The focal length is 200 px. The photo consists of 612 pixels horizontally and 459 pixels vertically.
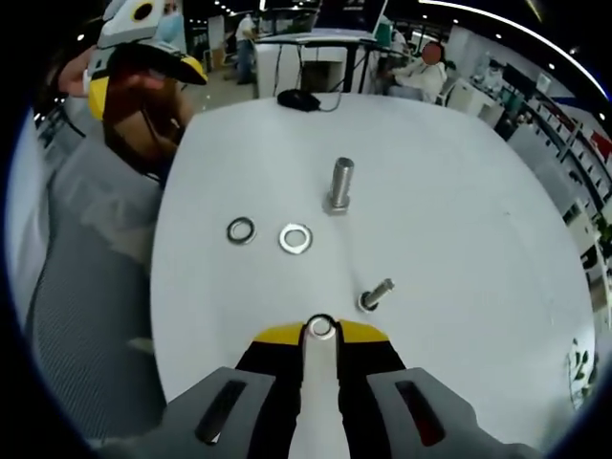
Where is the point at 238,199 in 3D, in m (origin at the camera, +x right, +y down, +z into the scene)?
(-0.095, -0.043, 0.244)

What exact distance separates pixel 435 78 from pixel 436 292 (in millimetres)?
1968

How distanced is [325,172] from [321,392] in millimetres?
262

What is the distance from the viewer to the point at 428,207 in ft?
0.829

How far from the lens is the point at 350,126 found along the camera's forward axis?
357 mm

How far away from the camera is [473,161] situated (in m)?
0.349

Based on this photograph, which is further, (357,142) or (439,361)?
(357,142)

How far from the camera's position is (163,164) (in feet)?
1.551

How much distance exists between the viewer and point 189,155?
298 millimetres

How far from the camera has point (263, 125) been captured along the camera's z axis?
34.7cm

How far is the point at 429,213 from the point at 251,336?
0.261m

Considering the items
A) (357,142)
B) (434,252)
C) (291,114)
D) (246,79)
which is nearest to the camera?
(434,252)

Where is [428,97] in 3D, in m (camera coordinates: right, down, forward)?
(1.071, -1.259, 1.342)

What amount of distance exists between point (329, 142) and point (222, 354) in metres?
0.331

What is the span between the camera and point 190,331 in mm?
155

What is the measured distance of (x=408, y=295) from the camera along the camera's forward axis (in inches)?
7.31

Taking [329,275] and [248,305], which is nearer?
[248,305]

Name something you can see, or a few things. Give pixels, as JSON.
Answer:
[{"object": "small washer", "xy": [321, 329]}]
